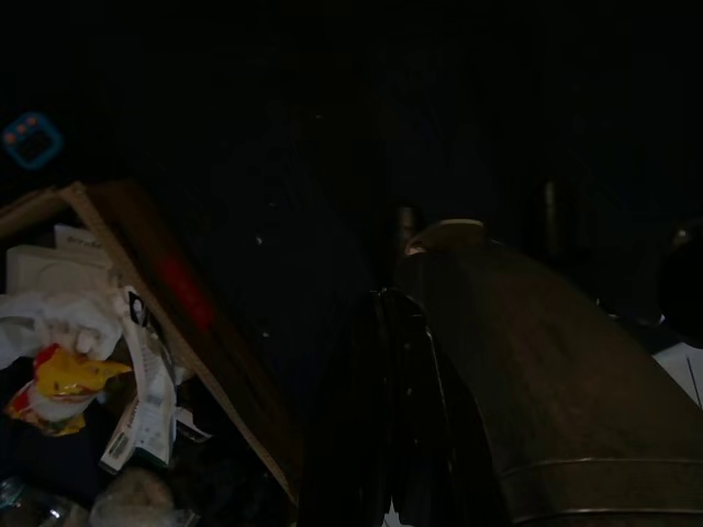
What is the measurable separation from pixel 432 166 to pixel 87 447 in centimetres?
53.8

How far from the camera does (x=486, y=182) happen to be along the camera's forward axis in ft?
2.123

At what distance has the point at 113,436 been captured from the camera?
471 millimetres

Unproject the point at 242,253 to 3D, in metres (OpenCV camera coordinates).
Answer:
(-0.161, -0.009, 0.629)

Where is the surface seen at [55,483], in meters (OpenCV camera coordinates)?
(-0.314, 0.235, 0.462)

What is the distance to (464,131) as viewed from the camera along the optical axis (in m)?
0.626

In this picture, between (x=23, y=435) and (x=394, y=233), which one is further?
(x=394, y=233)

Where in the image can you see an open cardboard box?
(177,298)

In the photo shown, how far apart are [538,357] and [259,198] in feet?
1.747

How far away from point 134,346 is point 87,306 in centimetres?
6.0

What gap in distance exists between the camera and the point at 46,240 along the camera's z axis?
457 mm

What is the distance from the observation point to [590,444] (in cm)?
10.9

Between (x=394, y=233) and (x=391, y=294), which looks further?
(x=394, y=233)

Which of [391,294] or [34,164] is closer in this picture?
[391,294]

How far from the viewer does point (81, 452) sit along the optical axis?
18.26 inches

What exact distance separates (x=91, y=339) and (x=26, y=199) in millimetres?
144

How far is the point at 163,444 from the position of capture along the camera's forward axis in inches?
19.45

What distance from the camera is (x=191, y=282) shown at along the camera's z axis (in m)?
0.601

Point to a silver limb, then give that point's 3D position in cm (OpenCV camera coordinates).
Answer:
(548, 395), at (5.2, 3.7, 12.1)
